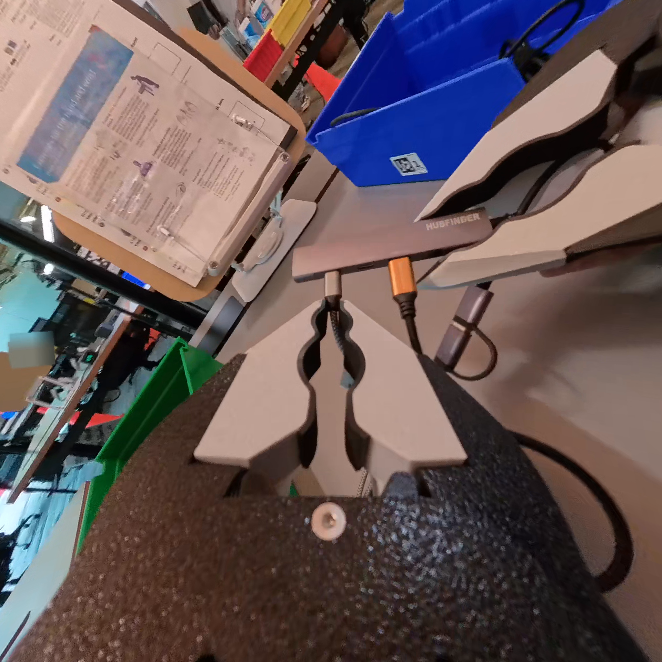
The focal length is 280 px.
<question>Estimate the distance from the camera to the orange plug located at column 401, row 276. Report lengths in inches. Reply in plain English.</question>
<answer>About 5.5 inches.</answer>
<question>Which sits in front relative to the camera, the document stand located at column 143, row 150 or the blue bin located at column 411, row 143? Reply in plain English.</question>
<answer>The nearer one is the blue bin.</answer>
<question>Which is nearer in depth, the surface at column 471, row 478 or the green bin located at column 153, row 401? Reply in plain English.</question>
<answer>the surface at column 471, row 478</answer>
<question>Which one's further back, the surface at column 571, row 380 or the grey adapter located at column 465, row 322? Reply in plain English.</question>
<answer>It would be the surface at column 571, row 380.</answer>
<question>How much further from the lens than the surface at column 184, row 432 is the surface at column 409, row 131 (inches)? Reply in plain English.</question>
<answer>The surface at column 409, row 131 sits 7.9 inches further back.</answer>
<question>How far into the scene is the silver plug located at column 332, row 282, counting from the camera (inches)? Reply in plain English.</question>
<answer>Looks like 5.8 inches.</answer>
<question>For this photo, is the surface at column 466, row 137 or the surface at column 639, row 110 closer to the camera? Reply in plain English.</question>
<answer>It's the surface at column 639, row 110.</answer>
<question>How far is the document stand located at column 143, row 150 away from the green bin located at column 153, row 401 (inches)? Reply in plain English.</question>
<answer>Just about 13.9 inches.</answer>
